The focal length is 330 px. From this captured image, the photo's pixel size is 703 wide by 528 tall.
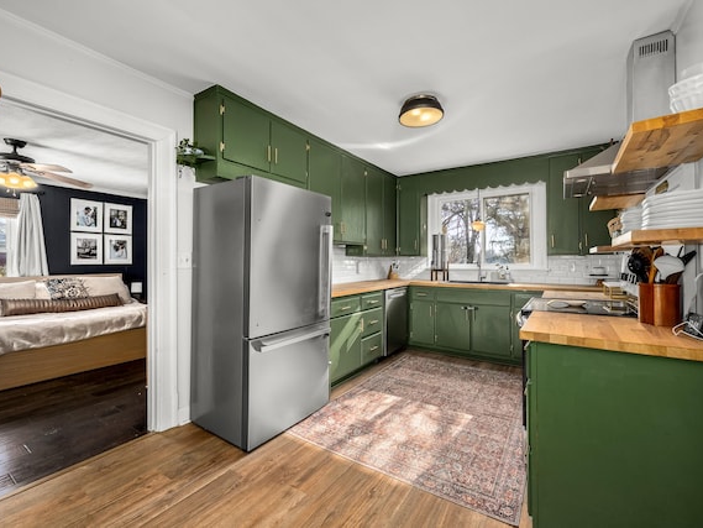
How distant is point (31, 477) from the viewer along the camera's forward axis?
1.88m

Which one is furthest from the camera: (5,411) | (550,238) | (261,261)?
(550,238)

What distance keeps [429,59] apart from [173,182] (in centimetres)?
192

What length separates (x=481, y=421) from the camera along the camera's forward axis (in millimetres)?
2413

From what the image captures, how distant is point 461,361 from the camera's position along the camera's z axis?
3810 millimetres

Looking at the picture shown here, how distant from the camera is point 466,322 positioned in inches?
150

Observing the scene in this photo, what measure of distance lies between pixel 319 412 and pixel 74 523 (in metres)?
1.48

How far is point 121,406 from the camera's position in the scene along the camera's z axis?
280 cm

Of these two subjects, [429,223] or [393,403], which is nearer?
[393,403]

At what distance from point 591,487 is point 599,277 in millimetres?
2924

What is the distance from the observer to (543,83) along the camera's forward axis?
2.26 m

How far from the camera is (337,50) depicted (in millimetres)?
1968

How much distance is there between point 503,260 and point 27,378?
5.28 m

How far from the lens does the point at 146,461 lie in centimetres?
200

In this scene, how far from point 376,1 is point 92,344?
4.21 m

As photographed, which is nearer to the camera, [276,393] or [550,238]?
[276,393]

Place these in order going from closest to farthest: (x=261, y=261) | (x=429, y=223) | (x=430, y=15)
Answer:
(x=430, y=15) → (x=261, y=261) → (x=429, y=223)

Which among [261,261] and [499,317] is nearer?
[261,261]

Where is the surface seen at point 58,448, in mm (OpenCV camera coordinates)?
(-1880, 1186, 2174)

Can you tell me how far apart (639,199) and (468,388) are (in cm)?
208

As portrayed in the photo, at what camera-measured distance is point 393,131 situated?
318 cm

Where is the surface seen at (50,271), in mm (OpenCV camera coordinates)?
(-4406, 110, 4955)

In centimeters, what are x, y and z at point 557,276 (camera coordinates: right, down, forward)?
(248, 15, 386)
